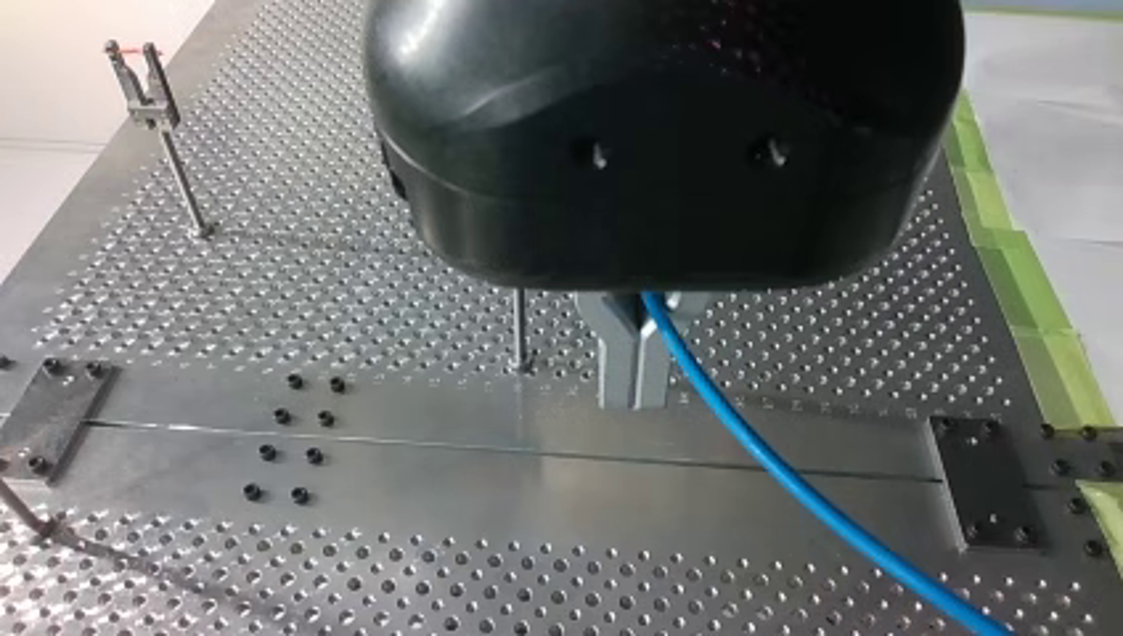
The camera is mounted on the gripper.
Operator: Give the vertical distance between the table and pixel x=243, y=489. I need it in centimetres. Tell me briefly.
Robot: Its height is 0.0 centimetres.
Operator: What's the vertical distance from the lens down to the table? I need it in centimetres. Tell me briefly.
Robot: It's 44.8 centimetres up.
